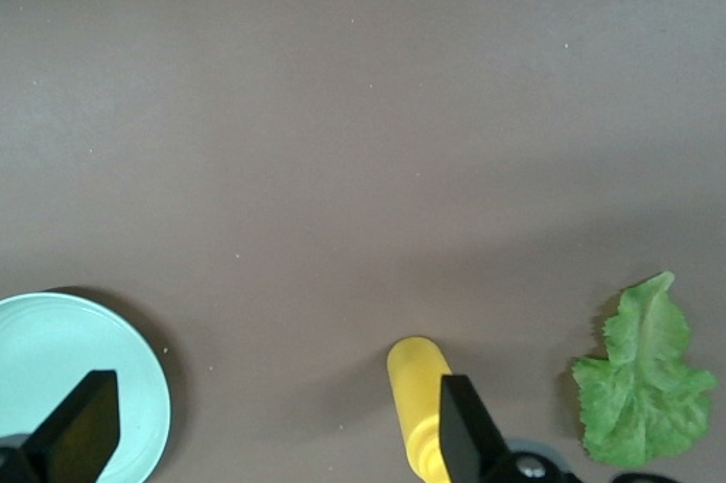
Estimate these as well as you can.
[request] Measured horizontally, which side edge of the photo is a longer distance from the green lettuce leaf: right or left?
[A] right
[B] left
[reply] [B] left
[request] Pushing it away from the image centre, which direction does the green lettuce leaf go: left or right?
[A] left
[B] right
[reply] [B] right
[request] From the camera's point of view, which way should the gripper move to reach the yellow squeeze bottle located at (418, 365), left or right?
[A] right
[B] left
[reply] [A] right
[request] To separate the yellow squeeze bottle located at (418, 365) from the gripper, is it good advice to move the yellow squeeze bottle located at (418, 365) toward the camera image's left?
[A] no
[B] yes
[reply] [A] no
